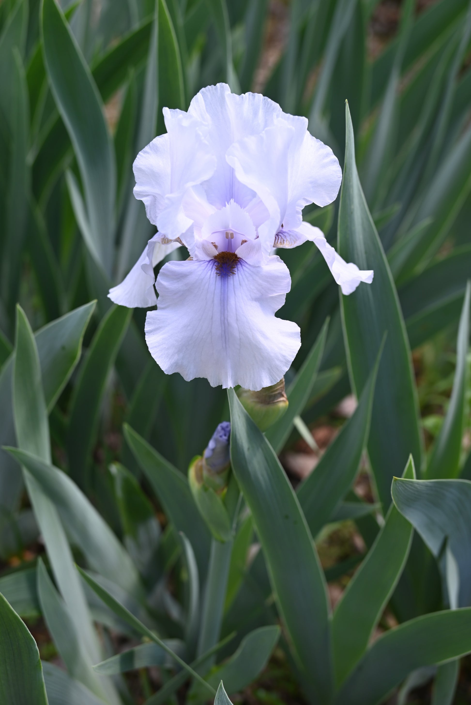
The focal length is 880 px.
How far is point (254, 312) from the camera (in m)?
0.38
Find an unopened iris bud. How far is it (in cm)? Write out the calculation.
Position in the image: (214, 483)
Opposite edges: (215, 538), (219, 424)
Span in pixels = √((219 − 215)² + (538 − 424)²) = 114 px
Real span ≈ 5.8 cm
Depth = focal length × real span / span in pixels = 880 × 5.8 / 114 = 44.8 cm
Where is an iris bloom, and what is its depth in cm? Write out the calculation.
Position in the image: (230, 235)
Opposite edges: (213, 385), (247, 94)
Span in pixels = √((247 − 213)² + (385 − 94)²) = 293 px
Real span ≈ 12.7 cm
Depth = focal length × real span / span in pixels = 880 × 12.7 / 293 = 38.1 cm
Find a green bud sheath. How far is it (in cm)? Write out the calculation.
Position in the image: (264, 404)
Opposite edges: (244, 407), (287, 399)
Span in pixels = √((287 − 244)² + (407 − 399)²) = 44 px
Real span ≈ 2.1 cm
Depth = focal length × real span / span in pixels = 880 × 2.1 / 44 = 42.0 cm
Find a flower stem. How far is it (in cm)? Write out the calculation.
Position in the image: (215, 595)
Opposite edges: (208, 664), (222, 544)
Span in pixels = √((222 − 208)² + (664 − 544)²) = 121 px
Real span ≈ 6.9 cm
Depth = focal length × real span / span in pixels = 880 × 6.9 / 121 = 50.2 cm
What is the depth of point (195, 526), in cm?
56.8
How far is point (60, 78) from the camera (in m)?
0.57
